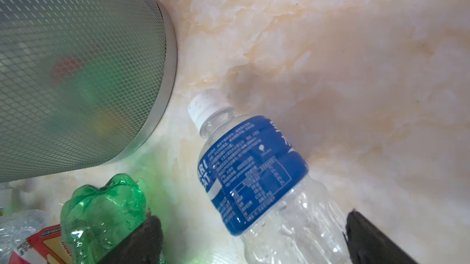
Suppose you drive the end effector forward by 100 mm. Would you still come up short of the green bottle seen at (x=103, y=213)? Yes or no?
no
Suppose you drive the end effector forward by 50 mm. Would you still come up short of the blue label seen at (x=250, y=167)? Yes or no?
no
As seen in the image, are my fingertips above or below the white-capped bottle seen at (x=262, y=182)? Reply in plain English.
In the image, the fingertips are below the white-capped bottle seen at (x=262, y=182).
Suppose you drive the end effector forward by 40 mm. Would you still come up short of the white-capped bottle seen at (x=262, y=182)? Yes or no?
no
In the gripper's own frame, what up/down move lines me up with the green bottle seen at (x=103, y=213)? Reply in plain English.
The up/down offset of the green bottle seen at (x=103, y=213) from the tool axis, in the tool frame, is 5.6 cm down.
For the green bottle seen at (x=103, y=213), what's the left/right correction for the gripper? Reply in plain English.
The left/right displacement of the green bottle seen at (x=103, y=213) relative to the tool tip is 12.3 cm left.
